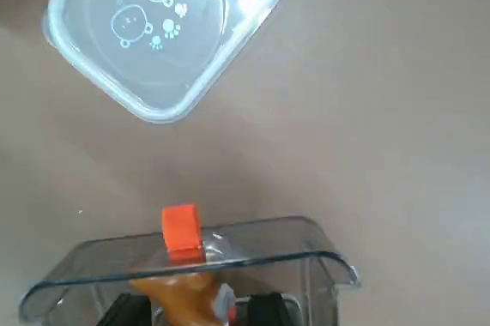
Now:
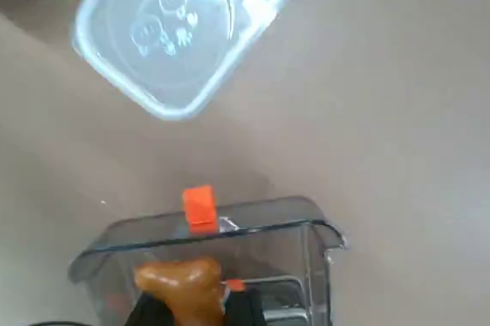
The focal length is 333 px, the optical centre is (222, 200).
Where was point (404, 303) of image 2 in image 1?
[407, 324]
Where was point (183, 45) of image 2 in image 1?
[170, 38]
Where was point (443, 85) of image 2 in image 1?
[455, 89]
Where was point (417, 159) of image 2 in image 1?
[425, 169]
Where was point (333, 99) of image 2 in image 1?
[336, 102]
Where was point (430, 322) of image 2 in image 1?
out of view
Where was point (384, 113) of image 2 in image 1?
[391, 119]
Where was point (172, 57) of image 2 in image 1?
[158, 51]
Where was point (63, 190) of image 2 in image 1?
[35, 198]
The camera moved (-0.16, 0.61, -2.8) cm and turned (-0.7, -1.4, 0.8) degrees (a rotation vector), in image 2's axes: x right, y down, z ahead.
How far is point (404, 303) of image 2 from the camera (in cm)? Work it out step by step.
Match in image 1: (407, 324)
Lens distortion: small
Without the rotation = (407, 324) rotated by (0.7, 1.4, -0.8) degrees = (419, 318)
Parallax in x = 419 - 404 = 15 px
Pixels from centre = 419 - 222 = 197 px
Depth = (focal length × move right - pixels from centre × move ahead) / parallax = (333 × (-0.16) - 197 × (-2.8)) / 15 = (-53.28 - (-551.6)) / 15 = 498.32 / 15 = 33.2 cm
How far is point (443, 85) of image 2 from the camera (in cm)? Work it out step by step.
Match in image 1: (455, 89)
Lens distortion: small
Without the rotation = (455, 89) rotated by (0.7, 1.4, -0.8) degrees = (467, 79)
Parallax in x = 467 - 443 = 24 px
Pixels from centre = 467 - 222 = 245 px
Depth = (focal length × move right - pixels from centre × move ahead) / parallax = (333 × (-0.16) - 245 × (-2.8)) / 24 = (-53.28 - (-686)) / 24 = 632.72 / 24 = 26.4 cm
